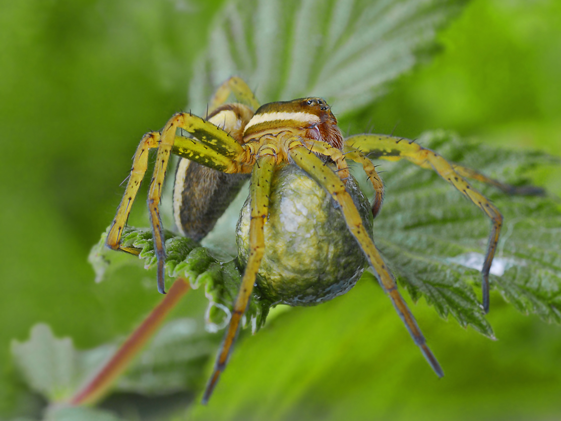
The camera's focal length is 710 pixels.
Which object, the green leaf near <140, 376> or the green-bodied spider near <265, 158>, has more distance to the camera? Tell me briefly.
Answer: The more distant is the green leaf.
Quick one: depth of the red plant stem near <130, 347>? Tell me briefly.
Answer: The red plant stem near <130, 347> sits about 6.0 centimetres away.
